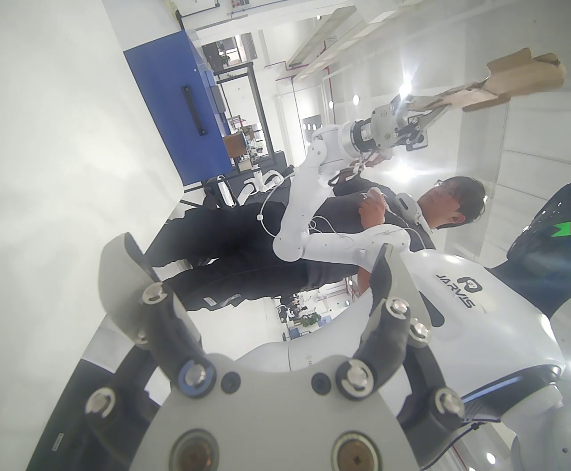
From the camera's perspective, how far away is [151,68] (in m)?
0.567

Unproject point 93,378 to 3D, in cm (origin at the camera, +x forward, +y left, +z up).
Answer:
(51.8, 48.2, -37.6)

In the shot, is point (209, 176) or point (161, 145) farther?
point (209, 176)

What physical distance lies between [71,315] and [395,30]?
700.5 centimetres

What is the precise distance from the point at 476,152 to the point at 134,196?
542.0 centimetres

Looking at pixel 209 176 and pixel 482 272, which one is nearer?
pixel 482 272

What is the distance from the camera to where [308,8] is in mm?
4301

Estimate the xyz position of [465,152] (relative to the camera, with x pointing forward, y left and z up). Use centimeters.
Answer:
(391.5, -364.4, 160.2)

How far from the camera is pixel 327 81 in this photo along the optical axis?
6.883m

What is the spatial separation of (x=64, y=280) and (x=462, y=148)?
18.459 feet

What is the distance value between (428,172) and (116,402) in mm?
5793

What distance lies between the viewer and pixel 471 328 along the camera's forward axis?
0.285 meters

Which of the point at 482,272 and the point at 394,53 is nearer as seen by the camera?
the point at 482,272

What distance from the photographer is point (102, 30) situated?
40.0 centimetres

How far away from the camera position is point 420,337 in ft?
0.250

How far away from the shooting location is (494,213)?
3.740m

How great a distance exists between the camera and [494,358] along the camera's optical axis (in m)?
0.260

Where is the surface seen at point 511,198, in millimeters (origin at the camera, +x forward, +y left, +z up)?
(3447, -4105, 638)

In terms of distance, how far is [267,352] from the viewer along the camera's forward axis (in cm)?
45.3

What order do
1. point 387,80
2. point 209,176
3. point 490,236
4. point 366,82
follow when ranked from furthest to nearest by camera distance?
point 366,82
point 387,80
point 490,236
point 209,176

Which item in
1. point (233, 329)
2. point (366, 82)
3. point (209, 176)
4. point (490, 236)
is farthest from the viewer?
point (366, 82)

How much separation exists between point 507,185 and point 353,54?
5.157 meters

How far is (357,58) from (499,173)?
4.700m
